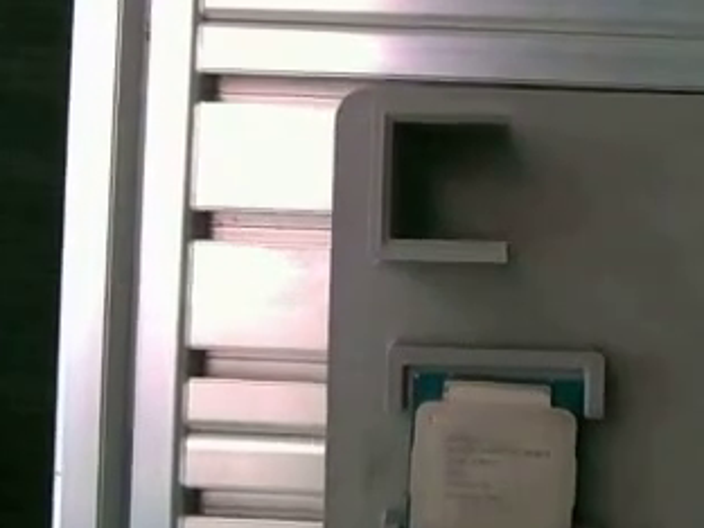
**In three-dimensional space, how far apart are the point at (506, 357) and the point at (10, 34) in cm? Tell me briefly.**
Close to 109 cm.

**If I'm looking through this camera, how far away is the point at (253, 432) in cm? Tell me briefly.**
Its depth is about 27 cm.

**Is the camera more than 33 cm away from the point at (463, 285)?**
No.

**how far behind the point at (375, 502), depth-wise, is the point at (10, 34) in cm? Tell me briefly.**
Close to 91 cm.

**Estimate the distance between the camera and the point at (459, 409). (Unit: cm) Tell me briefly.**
The camera is 24 cm from the point at (459, 409).

